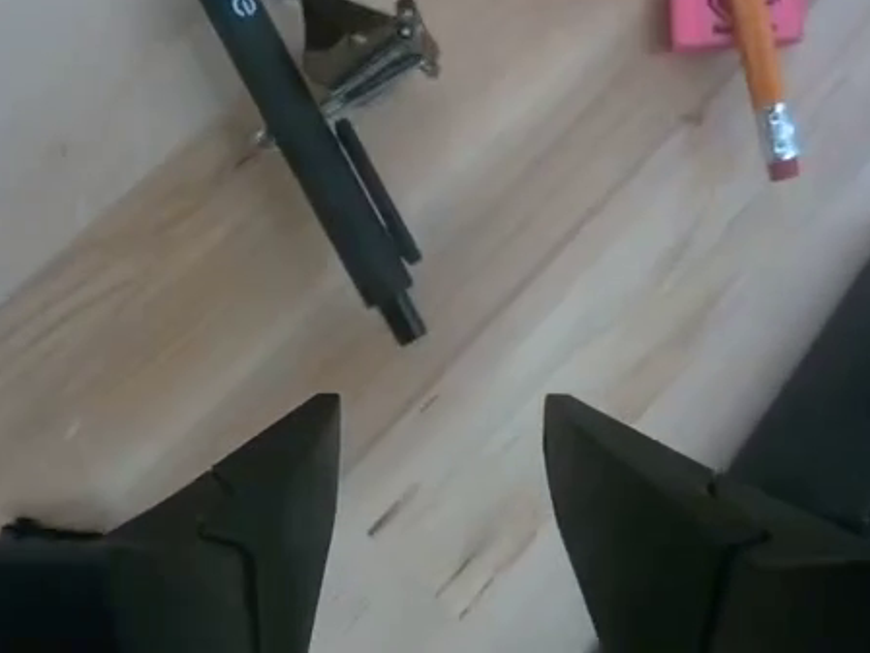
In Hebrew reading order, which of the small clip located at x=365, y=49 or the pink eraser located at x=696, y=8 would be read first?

the pink eraser

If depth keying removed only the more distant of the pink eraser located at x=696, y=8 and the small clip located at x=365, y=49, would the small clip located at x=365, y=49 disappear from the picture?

no

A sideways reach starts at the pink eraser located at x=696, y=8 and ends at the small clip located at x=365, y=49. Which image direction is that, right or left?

left

